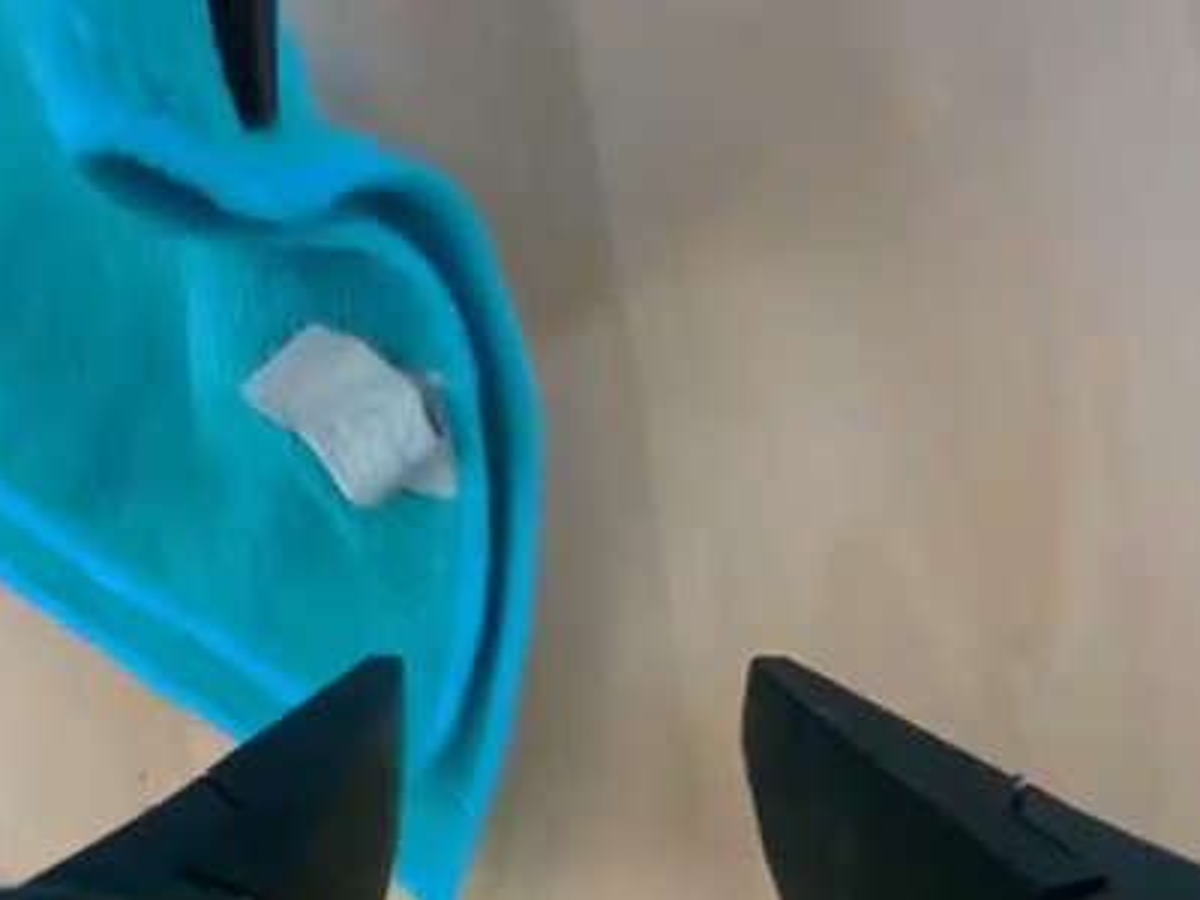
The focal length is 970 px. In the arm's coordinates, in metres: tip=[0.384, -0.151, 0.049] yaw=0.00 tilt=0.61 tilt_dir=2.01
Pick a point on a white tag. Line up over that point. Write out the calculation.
White tag: pixel (355, 418)
Going straight down, the gripper lands at: (637, 727)
Error right in the image: about -0.040 m
Error up in the image: about 0.048 m
Image right, in the arm's axes = (cos(yaw), sin(yaw)) = (cos(0.00), sin(0.00)) = (1.000, 0.000)
Image up, in the arm's axes = (-sin(yaw), cos(yaw)) = (0.000, 1.000)
Move = error right * image right + error up * image up = -0.040 * (1.000, 0.000) + 0.048 * (0.000, 1.000) = (-0.040, 0.048) m
New position = tip + move = (0.384, -0.151) + (-0.040, 0.048) = (0.344, -0.103) m
Distance to move = sqrt((-0.040)^2 + 0.048^2) = 0.062 m
Lined up before moving (within 0.02 m)? 0.062 >= 0.02, so no
